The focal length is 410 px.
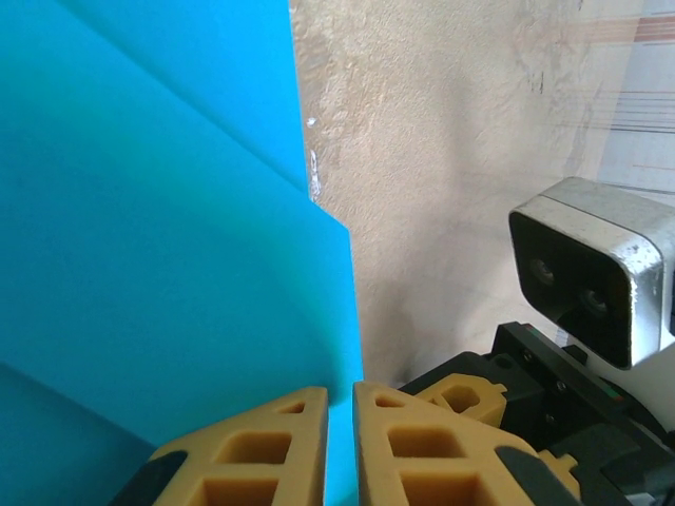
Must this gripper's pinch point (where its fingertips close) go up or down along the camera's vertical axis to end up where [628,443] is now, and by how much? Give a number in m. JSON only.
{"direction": "down", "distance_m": 0.020}

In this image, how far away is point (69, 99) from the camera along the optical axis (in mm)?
48

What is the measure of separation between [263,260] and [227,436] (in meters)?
0.031

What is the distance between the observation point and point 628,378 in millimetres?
139

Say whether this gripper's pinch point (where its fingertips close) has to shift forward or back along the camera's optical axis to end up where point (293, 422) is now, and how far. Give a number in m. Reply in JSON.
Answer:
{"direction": "back", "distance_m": 0.021}

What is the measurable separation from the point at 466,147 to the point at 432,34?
0.166ft

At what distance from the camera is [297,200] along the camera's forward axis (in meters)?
0.081

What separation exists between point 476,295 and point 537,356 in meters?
0.073

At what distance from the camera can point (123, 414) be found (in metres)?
0.062

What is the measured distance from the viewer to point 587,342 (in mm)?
118

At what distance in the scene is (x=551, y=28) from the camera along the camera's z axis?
0.205m

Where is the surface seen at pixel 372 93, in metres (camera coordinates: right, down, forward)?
(0.010, -0.039, 0.101)

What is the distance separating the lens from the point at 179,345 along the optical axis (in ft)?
0.219

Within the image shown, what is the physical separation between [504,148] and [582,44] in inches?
5.72

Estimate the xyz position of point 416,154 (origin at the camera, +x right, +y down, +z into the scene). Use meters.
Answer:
(0.025, -0.029, 0.126)

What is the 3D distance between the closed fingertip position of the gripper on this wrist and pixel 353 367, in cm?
1.4

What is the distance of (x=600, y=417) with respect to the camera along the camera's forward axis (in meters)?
0.122

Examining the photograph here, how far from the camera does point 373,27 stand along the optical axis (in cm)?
9.5

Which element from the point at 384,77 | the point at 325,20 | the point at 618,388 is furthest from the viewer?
the point at 618,388

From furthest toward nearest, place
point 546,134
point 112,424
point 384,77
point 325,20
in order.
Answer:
point 546,134, point 384,77, point 325,20, point 112,424

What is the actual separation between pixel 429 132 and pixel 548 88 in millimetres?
146

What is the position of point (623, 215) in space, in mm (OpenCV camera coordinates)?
(73, -9, 103)

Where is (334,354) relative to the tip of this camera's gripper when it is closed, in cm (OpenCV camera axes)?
(0.0, -0.9, 0.6)

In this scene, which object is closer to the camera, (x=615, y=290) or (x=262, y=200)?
(x=262, y=200)

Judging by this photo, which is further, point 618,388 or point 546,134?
point 546,134
